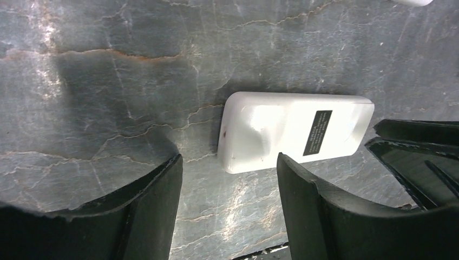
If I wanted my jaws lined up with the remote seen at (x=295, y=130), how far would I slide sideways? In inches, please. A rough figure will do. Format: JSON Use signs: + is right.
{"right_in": 2}

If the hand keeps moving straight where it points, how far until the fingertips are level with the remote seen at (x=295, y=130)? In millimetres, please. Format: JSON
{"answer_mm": 22}

